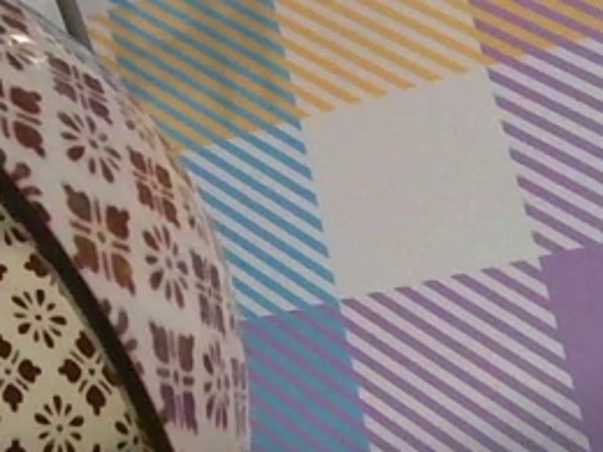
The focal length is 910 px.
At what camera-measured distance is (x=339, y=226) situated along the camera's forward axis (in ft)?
1.395

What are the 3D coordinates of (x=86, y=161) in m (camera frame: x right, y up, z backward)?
(-0.017, 0.005, -0.071)

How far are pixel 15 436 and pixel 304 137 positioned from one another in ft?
1.028

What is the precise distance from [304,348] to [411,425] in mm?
57

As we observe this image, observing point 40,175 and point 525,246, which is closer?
point 40,175

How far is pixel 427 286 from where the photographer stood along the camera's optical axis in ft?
1.354

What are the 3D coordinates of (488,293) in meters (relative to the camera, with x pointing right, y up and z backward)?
(0.079, -0.028, -0.406)

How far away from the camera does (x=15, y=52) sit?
72 millimetres

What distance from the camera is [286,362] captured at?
42.3 centimetres

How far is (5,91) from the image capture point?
67mm

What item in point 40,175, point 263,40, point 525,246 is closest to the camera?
point 40,175

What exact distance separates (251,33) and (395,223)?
0.119 metres

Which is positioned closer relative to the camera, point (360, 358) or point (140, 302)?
point (140, 302)

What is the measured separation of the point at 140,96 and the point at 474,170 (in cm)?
16.9

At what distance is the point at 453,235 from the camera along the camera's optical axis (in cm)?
41.3

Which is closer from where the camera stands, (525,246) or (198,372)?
(198,372)

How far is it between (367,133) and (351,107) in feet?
0.048

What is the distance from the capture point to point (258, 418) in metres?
0.422

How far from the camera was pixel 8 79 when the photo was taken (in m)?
0.068

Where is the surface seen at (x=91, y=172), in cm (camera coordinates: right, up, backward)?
(-1.7, 0.4, -7.0)

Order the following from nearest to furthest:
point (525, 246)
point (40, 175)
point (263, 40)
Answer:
point (40, 175) → point (525, 246) → point (263, 40)

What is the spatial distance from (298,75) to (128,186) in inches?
14.66

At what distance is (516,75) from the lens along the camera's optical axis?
1.363 feet
